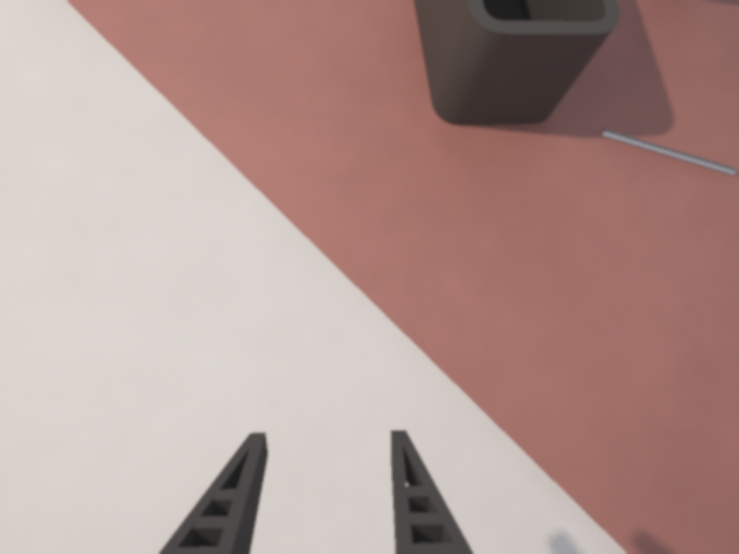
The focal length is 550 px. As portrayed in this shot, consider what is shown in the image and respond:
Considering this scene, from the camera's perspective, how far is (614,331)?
0.284 meters

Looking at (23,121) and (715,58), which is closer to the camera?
(23,121)

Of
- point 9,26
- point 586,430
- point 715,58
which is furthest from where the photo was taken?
point 715,58

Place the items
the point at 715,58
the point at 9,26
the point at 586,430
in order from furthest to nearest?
the point at 715,58 > the point at 9,26 > the point at 586,430

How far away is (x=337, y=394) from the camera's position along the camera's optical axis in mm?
258

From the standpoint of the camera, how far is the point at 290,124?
29.9 centimetres

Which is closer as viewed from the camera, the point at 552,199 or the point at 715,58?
the point at 552,199

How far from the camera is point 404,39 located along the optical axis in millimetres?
328

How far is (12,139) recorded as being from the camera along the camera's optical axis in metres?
0.278

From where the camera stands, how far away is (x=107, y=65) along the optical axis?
299mm

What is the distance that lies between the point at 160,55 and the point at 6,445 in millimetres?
210

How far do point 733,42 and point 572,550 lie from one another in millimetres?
337

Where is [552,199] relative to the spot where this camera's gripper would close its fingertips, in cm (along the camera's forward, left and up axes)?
(18.2, -11.1, 8.0)

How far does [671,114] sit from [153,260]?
1.027 feet

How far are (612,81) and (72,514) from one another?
36.9 centimetres

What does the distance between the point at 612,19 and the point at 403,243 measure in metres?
0.144

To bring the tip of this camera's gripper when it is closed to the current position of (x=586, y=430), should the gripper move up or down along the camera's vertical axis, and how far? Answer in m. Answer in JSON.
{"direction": "down", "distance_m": 0.038}

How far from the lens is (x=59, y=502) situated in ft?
0.752

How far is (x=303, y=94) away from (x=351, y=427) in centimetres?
18.3

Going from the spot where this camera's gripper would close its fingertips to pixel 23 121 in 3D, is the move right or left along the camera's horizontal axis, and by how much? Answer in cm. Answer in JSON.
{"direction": "left", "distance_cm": 16.9}

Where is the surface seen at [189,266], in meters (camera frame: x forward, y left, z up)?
(0.269, 0.088, 0.005)

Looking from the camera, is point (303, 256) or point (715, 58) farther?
point (715, 58)

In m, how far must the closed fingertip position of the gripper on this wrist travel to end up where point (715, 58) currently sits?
0.376

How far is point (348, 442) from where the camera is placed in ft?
0.826

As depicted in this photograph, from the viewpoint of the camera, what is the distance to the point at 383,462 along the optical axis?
251mm

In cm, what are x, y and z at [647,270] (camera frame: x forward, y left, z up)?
(29.8, -15.2, 0.4)

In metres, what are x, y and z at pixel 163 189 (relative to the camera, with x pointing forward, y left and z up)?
(0.280, 0.105, 0.045)
